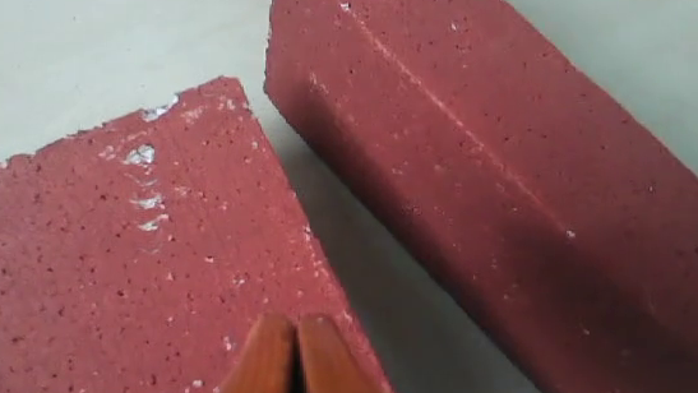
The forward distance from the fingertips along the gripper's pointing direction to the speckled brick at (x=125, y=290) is 8.4 cm.
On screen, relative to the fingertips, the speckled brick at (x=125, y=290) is higher.
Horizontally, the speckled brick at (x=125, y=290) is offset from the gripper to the left.
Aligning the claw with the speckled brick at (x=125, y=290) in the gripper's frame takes 5.6 cm left and 3.1 cm down.
